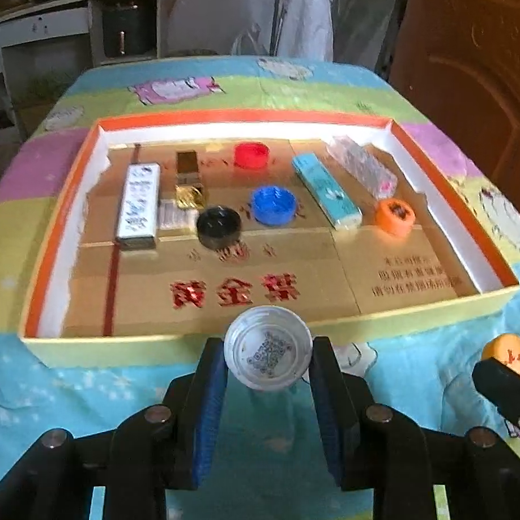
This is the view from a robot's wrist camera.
Let me know the depth of the white cap at (x=268, y=341).
a. 12 cm b. 2 cm c. 7 cm d. 4 cm
a
Jaw opening for the blue cap at (x=272, y=203)?
a. 6 cm b. 3 cm c. 10 cm
b
What's the camera depth reading for the blue cap at (x=272, y=203)?
a. 16 cm b. 24 cm c. 7 cm d. 11 cm
b
distance the white cap at (x=268, y=341) and the blue cap at (x=272, y=203)
a. 30 cm b. 64 cm c. 14 cm
c
